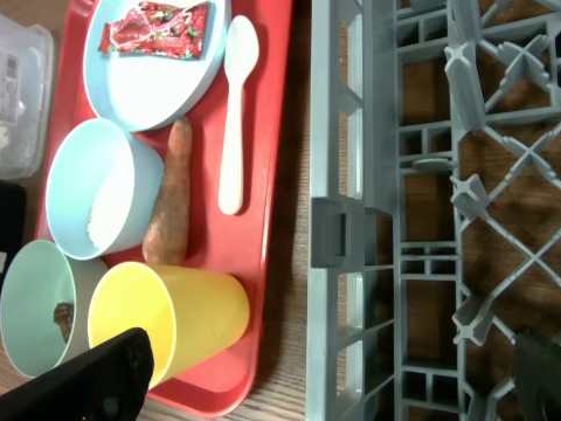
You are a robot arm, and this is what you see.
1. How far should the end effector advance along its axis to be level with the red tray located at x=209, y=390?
~0.136 m
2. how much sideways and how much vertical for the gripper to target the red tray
0.096 m left and 0.179 m down
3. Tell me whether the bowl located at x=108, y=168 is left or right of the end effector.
left
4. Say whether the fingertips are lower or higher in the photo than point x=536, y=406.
higher
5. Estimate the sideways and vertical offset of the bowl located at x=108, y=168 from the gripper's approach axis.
0.212 m left and 0.041 m down
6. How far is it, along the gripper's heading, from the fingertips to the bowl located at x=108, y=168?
~0.264 m
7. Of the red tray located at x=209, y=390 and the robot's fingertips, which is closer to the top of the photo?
the robot's fingertips
